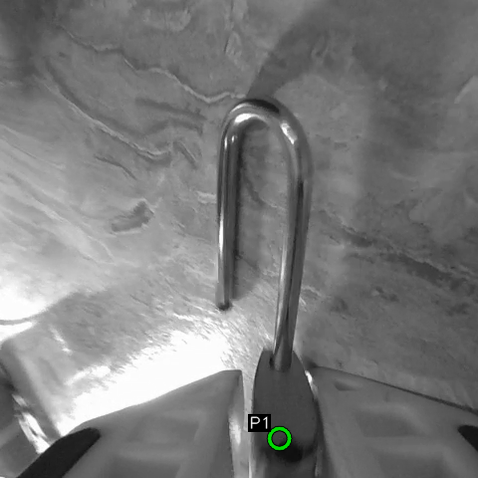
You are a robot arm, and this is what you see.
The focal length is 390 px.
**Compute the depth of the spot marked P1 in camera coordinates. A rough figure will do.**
0.07 meters.

